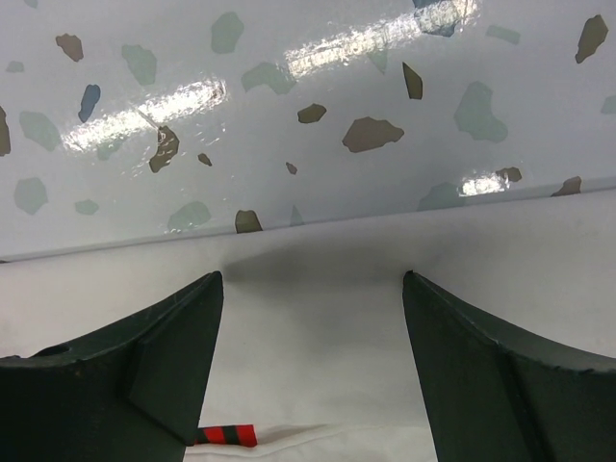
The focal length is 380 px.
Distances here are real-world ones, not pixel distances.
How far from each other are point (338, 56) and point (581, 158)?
9.0 cm

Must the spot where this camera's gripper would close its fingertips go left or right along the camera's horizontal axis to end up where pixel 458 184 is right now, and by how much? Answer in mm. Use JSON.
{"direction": "right", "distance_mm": 53}

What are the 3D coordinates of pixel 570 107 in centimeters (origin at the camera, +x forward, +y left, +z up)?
(12.2, -8.3, 4.2)

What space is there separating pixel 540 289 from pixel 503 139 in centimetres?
6.1

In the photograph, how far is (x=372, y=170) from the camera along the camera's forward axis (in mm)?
139

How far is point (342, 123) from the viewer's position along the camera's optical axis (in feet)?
0.442

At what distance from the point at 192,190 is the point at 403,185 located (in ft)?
0.273

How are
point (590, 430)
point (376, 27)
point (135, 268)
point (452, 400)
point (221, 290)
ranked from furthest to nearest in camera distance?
point (135, 268) → point (221, 290) → point (376, 27) → point (452, 400) → point (590, 430)

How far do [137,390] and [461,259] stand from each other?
0.118m

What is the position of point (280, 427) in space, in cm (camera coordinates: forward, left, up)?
(19.1, 1.8, -9.7)

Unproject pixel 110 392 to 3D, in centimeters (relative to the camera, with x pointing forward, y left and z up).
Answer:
(6.8, 3.7, -2.8)

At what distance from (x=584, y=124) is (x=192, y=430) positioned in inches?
6.23

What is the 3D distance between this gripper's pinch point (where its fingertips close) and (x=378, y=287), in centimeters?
2.8

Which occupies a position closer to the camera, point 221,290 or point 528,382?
point 528,382

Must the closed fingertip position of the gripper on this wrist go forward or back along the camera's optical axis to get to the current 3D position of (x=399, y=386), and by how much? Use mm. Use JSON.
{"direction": "forward", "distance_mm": 22}

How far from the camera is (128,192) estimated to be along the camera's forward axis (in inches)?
6.19

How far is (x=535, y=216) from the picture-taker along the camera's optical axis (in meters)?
0.135

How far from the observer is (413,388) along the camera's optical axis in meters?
0.171

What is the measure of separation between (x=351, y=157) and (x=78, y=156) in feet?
0.368

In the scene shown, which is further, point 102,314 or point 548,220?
point 102,314

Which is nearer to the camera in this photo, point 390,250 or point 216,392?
point 390,250

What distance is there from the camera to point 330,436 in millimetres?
188

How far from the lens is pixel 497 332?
86 mm

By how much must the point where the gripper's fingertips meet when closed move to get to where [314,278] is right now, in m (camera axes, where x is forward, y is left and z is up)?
(0.009, -0.001, 0.001)

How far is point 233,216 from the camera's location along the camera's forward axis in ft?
0.505

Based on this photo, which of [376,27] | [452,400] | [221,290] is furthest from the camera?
[221,290]

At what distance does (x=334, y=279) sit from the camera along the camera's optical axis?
157mm
